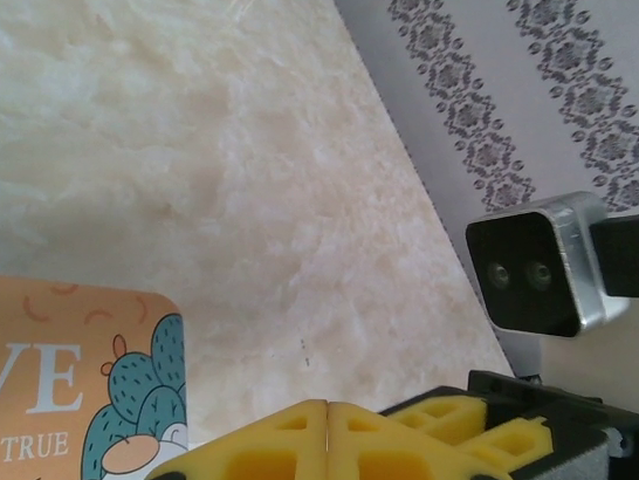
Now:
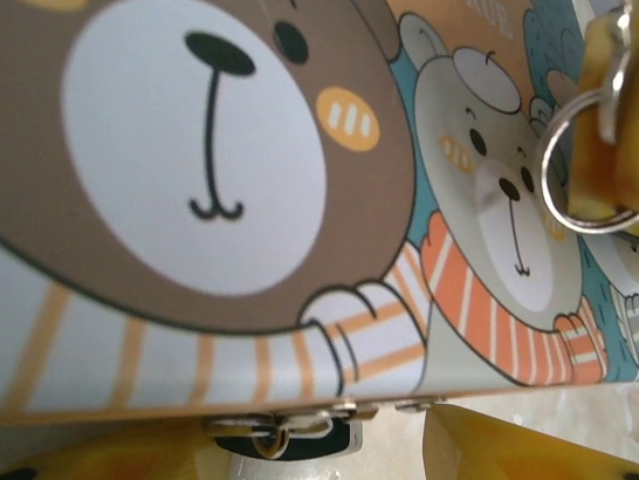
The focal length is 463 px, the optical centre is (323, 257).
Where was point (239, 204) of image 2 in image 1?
out of view
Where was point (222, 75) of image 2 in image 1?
out of view
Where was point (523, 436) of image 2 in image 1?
on the gripper
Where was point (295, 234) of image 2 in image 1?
out of view
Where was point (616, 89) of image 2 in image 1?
out of view
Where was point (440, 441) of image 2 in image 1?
on the gripper
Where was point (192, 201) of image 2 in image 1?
out of view
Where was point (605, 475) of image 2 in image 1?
on the gripper
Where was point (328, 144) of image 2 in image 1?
out of view
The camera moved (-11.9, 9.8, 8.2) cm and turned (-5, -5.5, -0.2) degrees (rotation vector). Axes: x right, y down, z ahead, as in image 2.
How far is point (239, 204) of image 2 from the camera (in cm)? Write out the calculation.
In image 1: out of view, so can't triangulate
Estimated depth ≈ 3.8 cm
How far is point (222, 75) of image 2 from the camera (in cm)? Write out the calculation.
In image 1: out of view, so can't triangulate
Estimated depth ≈ 4.0 cm
